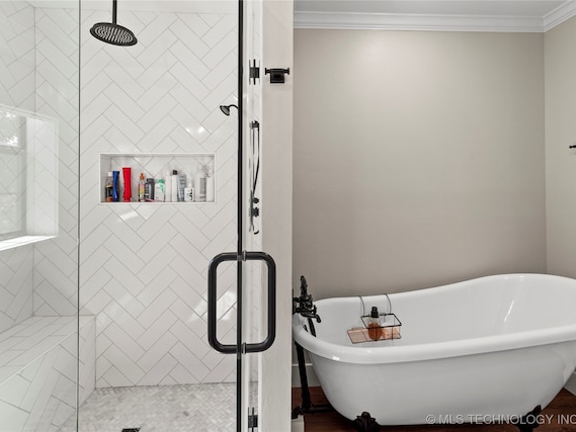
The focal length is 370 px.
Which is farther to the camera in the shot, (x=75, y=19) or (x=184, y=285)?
(x=184, y=285)

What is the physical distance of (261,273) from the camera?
1.42 metres

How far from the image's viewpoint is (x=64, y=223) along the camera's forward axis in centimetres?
100

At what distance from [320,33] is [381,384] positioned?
2103mm

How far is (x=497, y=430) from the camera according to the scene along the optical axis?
1870 millimetres

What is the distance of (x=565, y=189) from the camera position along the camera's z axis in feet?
7.76

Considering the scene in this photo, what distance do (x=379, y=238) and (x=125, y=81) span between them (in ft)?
6.27

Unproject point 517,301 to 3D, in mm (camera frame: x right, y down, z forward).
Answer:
(1440, 539, 2301)

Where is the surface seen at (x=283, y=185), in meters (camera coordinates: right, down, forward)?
(-0.02, -0.13, 1.55)

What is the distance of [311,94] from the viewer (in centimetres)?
240

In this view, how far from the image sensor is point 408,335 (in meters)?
2.27

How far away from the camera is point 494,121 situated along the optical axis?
98.4 inches

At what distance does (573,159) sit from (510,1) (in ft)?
3.47

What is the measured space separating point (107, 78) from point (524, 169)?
9.17 ft

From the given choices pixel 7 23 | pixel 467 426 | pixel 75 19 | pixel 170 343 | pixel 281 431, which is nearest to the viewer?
pixel 7 23

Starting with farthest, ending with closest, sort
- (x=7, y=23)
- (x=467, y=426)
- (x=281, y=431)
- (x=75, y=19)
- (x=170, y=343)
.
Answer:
(x=170, y=343) → (x=467, y=426) → (x=281, y=431) → (x=75, y=19) → (x=7, y=23)

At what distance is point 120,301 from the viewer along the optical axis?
2284 mm

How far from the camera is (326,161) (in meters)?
2.43

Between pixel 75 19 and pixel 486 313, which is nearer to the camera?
pixel 75 19

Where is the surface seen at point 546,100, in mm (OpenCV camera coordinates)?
(1761, -787, 2505)

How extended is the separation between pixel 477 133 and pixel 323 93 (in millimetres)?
1085

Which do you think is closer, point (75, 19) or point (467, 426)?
point (75, 19)

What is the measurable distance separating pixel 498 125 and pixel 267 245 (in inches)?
77.0
